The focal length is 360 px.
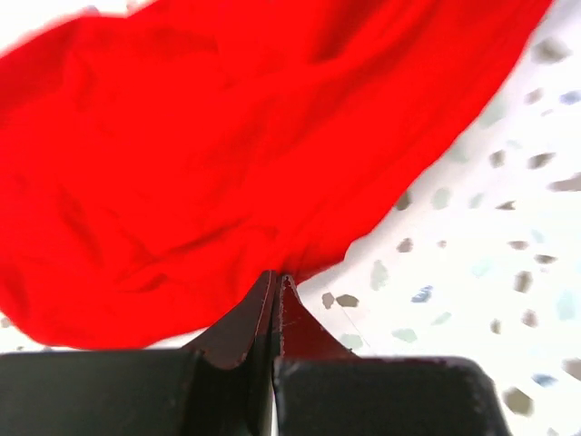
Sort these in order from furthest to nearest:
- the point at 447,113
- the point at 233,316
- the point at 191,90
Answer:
the point at 191,90
the point at 447,113
the point at 233,316

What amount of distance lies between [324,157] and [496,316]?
0.477 ft

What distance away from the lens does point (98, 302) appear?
9.61 inches

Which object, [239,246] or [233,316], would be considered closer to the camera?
[233,316]

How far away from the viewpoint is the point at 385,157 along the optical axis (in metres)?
0.21

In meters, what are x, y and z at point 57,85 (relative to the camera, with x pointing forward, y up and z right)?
(0.247, 0.095, -0.168)

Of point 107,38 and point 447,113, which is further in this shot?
point 107,38

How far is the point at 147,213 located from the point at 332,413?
229mm

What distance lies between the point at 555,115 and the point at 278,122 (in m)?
0.17

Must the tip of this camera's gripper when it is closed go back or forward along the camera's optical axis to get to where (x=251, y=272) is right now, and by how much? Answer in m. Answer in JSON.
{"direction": "forward", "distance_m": 0.079}

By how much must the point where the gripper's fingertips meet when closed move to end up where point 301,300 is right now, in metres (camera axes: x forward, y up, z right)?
(0.085, -0.028, 0.012)

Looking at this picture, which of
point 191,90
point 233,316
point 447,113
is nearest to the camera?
point 233,316

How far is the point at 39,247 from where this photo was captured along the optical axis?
0.25 m

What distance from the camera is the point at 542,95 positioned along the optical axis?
21.7cm

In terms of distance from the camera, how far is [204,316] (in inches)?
9.25

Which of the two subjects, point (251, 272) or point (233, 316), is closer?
point (233, 316)

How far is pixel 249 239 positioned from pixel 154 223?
6.4cm

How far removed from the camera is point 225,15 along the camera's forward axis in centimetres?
22.2

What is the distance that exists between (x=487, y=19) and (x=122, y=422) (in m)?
0.25

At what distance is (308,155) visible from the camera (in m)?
0.22

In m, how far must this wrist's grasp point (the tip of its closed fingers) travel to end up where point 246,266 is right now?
0.08

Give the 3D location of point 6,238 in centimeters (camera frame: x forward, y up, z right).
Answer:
(24.9, -1.2, -20.6)

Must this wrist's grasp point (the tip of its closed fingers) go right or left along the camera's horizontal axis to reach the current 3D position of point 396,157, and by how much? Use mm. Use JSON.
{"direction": "right", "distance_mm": 69}

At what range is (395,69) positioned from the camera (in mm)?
210

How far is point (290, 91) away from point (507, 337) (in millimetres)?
200

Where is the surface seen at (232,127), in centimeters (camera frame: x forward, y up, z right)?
(21.6, 5.7, -3.9)

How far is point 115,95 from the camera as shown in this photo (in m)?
0.24
